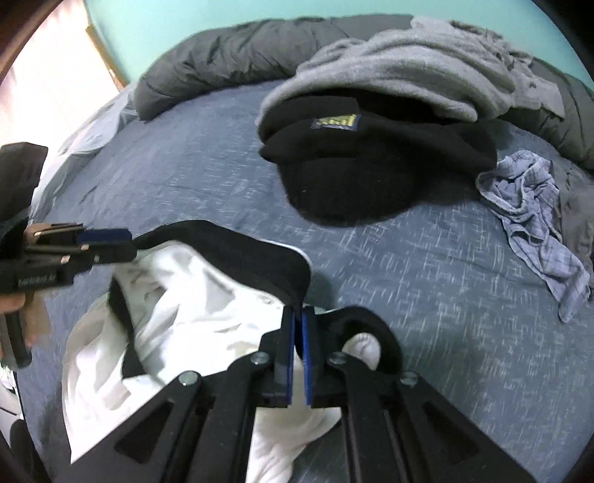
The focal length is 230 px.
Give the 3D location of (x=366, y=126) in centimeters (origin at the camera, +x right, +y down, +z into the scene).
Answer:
(5.0, -9.3, 14.2)

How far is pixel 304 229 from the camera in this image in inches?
7.17

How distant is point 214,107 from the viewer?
1.335 feet

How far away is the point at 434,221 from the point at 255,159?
20.4 centimetres

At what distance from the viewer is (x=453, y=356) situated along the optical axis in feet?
0.355

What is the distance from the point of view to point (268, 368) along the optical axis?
0.073 metres

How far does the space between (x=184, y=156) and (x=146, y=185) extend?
0.077 meters

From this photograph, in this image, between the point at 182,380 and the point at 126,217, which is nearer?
the point at 182,380

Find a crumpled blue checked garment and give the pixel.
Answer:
[535,219]

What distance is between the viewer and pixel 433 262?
0.145 meters

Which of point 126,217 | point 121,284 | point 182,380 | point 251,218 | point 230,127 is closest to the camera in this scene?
point 182,380

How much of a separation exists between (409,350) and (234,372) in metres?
0.105

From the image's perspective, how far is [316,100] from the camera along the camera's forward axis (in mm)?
155

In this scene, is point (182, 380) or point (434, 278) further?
point (434, 278)

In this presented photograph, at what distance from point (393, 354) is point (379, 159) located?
0.444 feet

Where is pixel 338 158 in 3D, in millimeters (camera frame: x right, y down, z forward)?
(31, -73, 160)

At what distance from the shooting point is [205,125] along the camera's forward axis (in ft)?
1.170

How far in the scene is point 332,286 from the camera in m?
0.153
